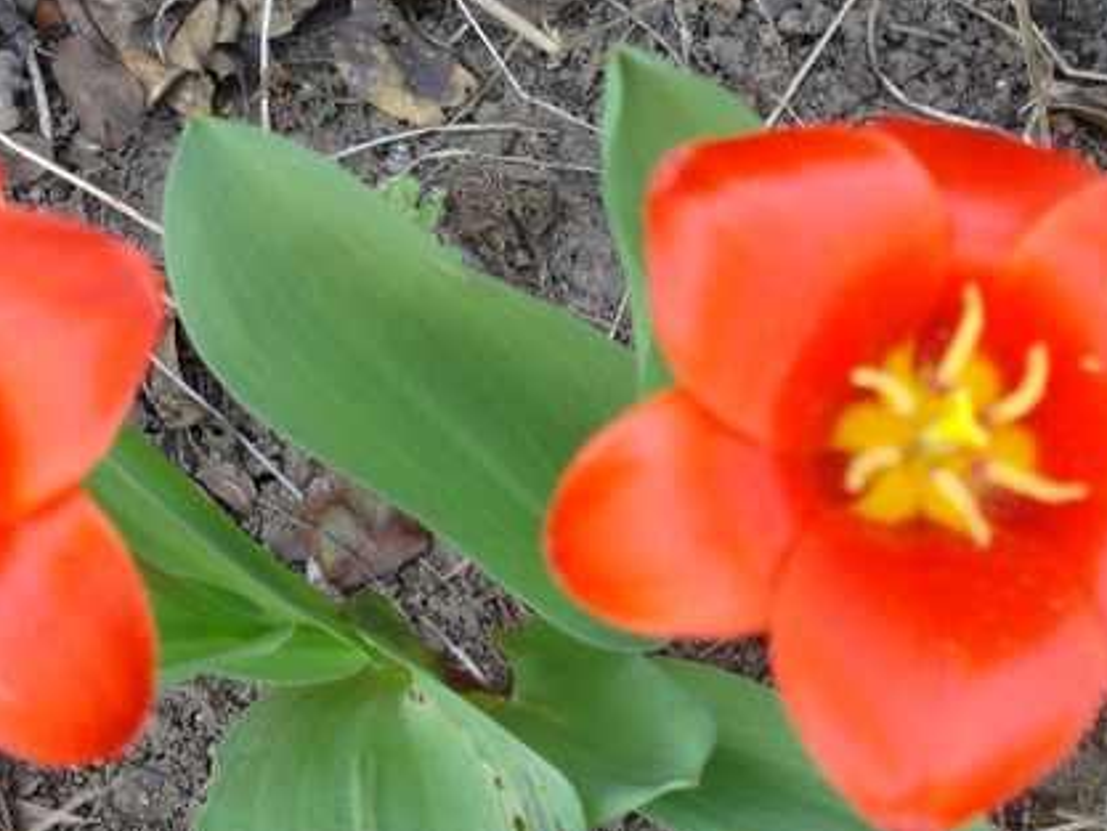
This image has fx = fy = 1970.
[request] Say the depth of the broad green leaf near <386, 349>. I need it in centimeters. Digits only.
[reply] 24.4
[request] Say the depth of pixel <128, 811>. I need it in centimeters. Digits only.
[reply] 34.5
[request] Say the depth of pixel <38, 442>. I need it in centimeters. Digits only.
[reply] 20.1
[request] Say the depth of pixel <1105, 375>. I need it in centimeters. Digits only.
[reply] 20.8
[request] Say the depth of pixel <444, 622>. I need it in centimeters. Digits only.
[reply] 35.2
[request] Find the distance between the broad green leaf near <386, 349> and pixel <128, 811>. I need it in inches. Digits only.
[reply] 5.3
